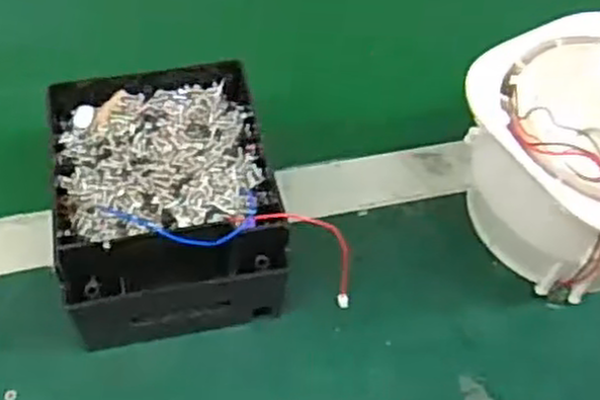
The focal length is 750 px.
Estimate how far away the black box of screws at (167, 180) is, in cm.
44.0
